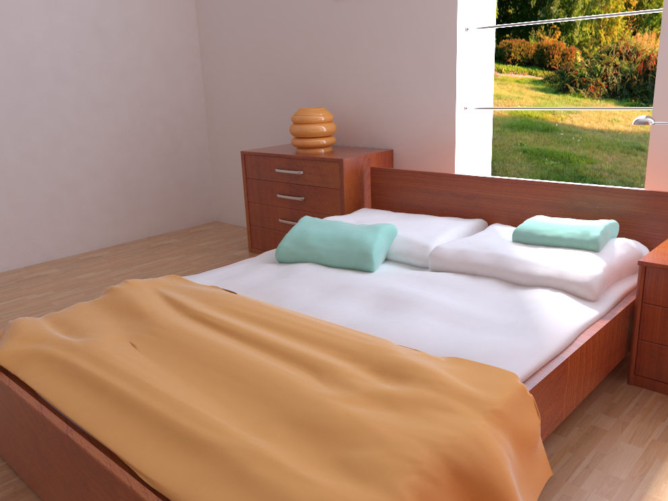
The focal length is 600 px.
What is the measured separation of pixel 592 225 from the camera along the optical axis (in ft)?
6.93

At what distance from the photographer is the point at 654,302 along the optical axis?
1.87 meters

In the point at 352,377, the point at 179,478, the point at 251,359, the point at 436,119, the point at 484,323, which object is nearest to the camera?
the point at 179,478

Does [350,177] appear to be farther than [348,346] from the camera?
Yes

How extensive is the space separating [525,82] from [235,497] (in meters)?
4.37

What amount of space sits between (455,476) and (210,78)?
12.1 feet

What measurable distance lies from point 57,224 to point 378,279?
2454mm

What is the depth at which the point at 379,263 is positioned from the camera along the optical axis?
2.28 metres

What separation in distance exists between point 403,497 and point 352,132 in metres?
2.67

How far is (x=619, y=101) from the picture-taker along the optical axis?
4364 mm

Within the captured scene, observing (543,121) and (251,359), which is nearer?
(251,359)

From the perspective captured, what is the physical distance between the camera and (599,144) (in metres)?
4.52

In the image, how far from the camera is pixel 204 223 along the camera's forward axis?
450 cm

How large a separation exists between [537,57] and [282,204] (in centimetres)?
252

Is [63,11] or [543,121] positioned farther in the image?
[543,121]

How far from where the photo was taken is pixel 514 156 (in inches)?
192

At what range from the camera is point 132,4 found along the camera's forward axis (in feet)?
12.5

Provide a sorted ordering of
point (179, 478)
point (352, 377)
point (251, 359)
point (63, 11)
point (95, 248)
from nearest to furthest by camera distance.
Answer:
point (179, 478), point (352, 377), point (251, 359), point (63, 11), point (95, 248)

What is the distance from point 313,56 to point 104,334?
91.9 inches

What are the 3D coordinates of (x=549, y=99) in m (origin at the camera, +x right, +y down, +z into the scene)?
(1.66, -1.16, 4.63)

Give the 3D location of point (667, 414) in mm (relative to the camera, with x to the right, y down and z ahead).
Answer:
(999, 489, 1806)

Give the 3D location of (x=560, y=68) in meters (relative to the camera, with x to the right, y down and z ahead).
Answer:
(1.71, -1.37, 4.53)

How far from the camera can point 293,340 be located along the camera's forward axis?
1610 mm
